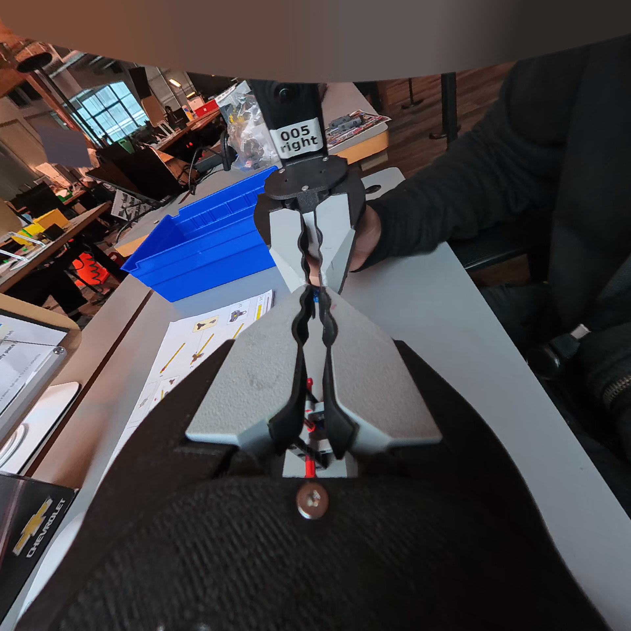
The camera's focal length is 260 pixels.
When the surface at (299, 353) and the blue bin @ (204, 245) are compared by distance to the camera, the closer is the surface at (299, 353).
From the viewpoint of this photo, the surface at (620, 551) is 0.14 metres away.
In camera coordinates, the surface at (371, 336) has a depth of 0.10 metres.
The camera is separated from the surface at (7, 72) by 4.72 metres.
The surface at (78, 238) sits 1.73 metres from the camera.
The estimated distance from the surface at (620, 551) to the blue bin @ (204, 245) is 0.51 metres.
Out of the surface at (32, 487) and the surface at (411, 445), closest to the camera is the surface at (411, 445).
